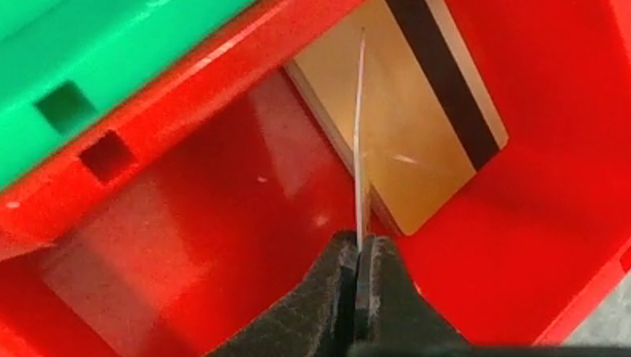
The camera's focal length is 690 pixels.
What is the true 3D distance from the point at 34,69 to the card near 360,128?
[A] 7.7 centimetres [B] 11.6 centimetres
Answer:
B
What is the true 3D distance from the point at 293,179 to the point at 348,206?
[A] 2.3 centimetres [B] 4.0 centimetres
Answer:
A
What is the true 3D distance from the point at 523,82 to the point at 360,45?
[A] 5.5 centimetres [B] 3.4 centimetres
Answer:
A
